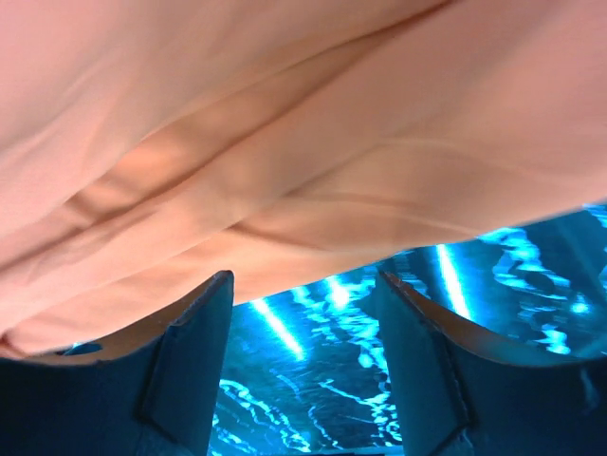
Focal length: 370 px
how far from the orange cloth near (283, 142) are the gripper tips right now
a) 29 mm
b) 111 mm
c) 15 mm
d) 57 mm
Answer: d
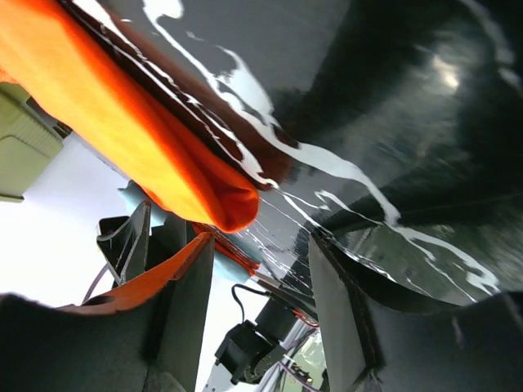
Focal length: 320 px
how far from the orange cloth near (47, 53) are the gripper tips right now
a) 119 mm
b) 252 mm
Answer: a
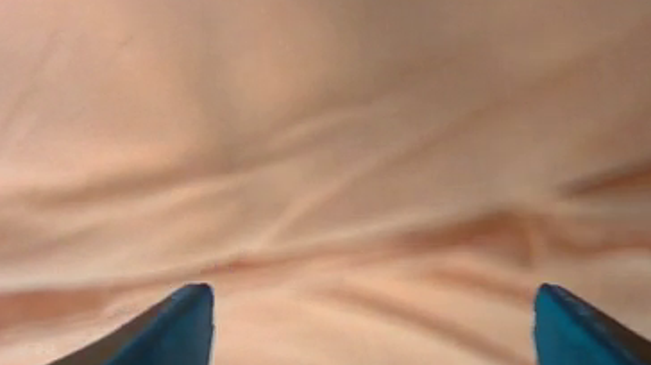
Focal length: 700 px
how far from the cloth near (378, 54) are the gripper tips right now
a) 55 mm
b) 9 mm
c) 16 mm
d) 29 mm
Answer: a
